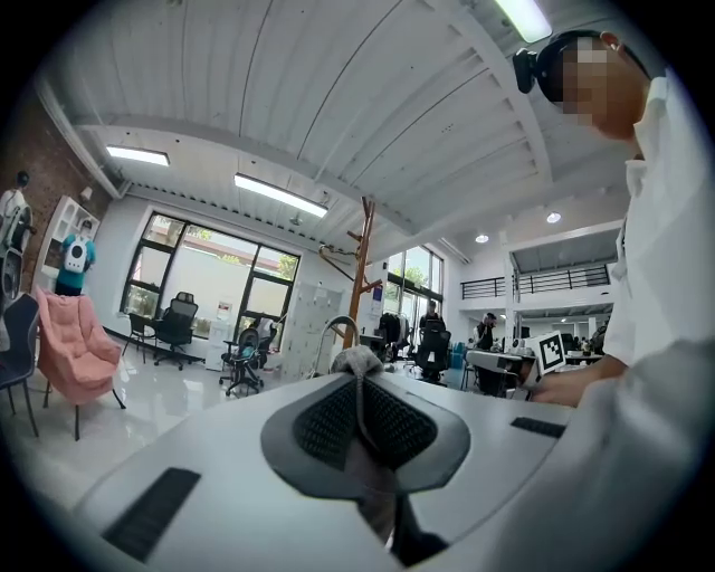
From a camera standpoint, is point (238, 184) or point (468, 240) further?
point (468, 240)

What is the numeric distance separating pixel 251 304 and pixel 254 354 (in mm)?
1614

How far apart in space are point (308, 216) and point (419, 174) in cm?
198.8

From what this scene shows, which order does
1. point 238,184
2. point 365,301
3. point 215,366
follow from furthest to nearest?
1. point 365,301
2. point 215,366
3. point 238,184

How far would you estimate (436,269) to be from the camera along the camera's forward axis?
7061 millimetres

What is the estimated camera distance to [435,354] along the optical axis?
2581 mm

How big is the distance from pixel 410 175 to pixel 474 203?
923 millimetres

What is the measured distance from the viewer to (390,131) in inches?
49.59

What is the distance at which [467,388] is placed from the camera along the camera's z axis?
260.8cm

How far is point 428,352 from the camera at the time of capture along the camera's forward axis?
264.1 cm

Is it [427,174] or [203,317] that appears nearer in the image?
[427,174]

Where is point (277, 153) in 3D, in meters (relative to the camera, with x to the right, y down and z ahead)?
(-0.923, -1.552, 1.542)

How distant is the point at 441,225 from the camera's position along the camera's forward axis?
2226 millimetres

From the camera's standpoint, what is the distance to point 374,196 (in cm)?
221.2

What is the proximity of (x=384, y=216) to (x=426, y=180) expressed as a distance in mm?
765

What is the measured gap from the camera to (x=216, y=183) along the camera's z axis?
203.3 cm

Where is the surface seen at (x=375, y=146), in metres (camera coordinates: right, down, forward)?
(0.192, -1.474, 1.461)

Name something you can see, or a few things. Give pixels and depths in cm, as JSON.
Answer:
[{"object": "stand", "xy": [361, 268], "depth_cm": 65.8}]
